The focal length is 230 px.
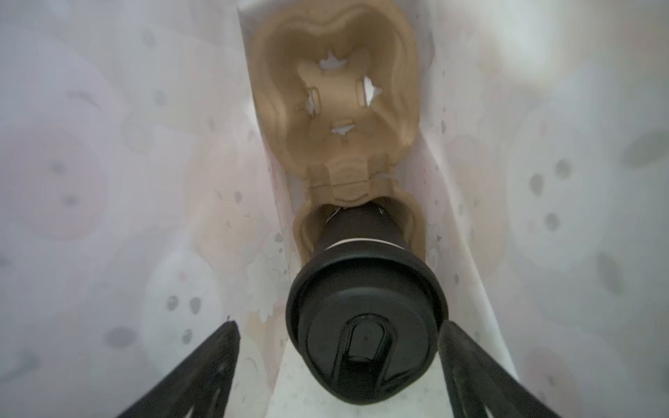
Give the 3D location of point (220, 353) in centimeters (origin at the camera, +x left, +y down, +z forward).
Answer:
(4.2, 5.1, 8.5)

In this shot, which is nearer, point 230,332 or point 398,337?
point 230,332

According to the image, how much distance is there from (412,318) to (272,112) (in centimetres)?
14.4

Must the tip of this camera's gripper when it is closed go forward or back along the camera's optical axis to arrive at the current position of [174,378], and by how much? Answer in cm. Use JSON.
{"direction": "back", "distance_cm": 2.7}

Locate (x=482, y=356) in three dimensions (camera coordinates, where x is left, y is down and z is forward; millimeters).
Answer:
(-48, 47, 78)

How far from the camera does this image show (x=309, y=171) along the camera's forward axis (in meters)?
0.18

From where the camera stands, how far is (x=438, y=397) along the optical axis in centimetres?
25.0

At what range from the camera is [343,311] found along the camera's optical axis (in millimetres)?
119

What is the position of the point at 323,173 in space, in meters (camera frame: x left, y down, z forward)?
(0.010, -0.021, 0.176)

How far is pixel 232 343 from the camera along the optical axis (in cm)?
9.5

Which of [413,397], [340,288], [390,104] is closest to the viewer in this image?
[340,288]

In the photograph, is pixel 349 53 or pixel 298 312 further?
pixel 349 53

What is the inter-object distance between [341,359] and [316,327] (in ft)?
0.08

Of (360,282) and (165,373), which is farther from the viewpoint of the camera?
(165,373)

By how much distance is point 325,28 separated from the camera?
5.70 inches

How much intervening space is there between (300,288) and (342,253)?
0.03 metres

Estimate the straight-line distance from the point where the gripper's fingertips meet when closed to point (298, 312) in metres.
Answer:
0.04

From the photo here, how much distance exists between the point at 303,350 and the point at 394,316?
0.05 m

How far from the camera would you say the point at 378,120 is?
0.586ft

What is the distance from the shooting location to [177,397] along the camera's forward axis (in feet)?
0.21

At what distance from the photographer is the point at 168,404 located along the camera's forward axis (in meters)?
0.06

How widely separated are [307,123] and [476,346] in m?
0.16

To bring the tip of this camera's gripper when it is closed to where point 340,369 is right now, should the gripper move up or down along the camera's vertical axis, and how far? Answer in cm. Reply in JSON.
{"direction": "down", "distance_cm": 3.5}

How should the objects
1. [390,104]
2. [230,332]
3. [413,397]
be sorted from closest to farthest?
[230,332] → [390,104] → [413,397]

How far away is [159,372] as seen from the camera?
13.4 centimetres

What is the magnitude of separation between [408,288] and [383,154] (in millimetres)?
92

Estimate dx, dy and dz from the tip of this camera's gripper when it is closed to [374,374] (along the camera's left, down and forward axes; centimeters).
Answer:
(-2.0, 3.8, 3.5)
